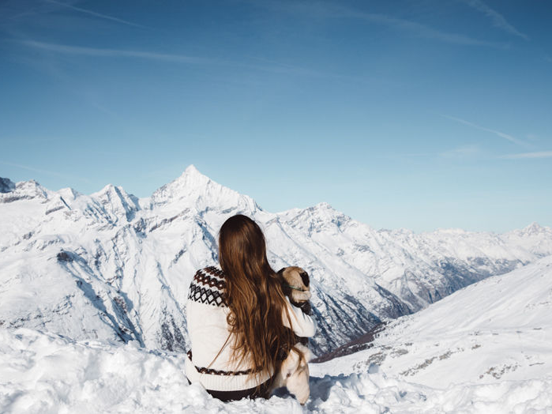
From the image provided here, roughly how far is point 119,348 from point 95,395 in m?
2.26

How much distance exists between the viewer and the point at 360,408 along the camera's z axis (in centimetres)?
793

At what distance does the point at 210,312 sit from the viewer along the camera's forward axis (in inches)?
243

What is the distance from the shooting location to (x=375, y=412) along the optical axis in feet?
25.7

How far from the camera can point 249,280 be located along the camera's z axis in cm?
596

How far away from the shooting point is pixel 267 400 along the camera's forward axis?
683 cm

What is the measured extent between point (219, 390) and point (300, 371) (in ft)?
4.92

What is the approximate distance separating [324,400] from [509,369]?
185 feet

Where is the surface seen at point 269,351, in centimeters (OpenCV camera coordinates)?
(-12, 254, 639)

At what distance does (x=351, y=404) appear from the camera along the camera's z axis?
8.17 meters

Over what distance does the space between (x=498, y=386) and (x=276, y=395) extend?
4.94 metres

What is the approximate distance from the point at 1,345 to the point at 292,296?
806cm

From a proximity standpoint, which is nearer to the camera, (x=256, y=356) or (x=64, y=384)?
(x=256, y=356)

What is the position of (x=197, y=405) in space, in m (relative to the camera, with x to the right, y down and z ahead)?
(-1.40, 3.53, 6.47)

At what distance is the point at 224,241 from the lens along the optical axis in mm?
6045

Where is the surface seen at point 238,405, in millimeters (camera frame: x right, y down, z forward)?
(-658, 3502, 6437)

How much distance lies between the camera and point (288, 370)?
679 centimetres

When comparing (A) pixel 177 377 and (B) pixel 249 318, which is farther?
(A) pixel 177 377

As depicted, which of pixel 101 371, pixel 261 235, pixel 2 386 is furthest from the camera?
pixel 101 371

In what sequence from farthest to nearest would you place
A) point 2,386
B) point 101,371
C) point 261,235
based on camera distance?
point 101,371 > point 2,386 > point 261,235

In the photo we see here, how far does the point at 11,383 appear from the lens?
745cm

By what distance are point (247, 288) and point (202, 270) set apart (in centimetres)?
98

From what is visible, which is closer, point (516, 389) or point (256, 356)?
point (256, 356)
